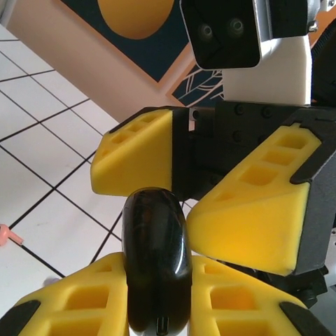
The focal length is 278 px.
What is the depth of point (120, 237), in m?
0.403
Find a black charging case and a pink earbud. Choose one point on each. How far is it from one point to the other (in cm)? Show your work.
Black charging case: at (155, 262), depth ≈ 7.2 cm
Pink earbud: at (5, 236), depth ≈ 28.7 cm
Difference in the image plane ≈ 16.3 cm
Depth difference = 28.7 - 7.2 = 21.5 cm
Straight-line distance = √(difference in the image plane² + depth difference²) = √(16.3² + 21.5²) = 27.0 cm
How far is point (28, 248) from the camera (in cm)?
30.5
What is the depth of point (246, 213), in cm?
8.6
